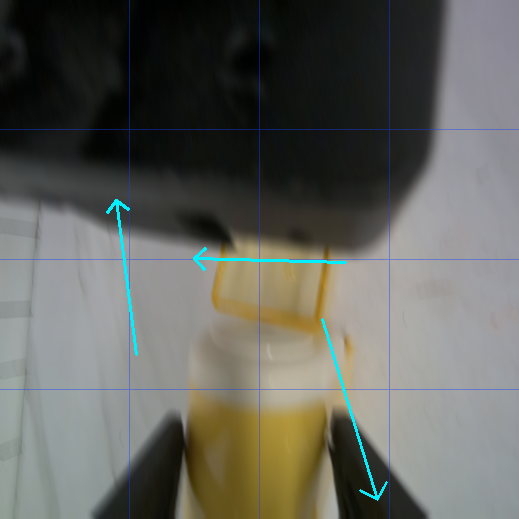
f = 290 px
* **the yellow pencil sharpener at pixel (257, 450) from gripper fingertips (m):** 0.024
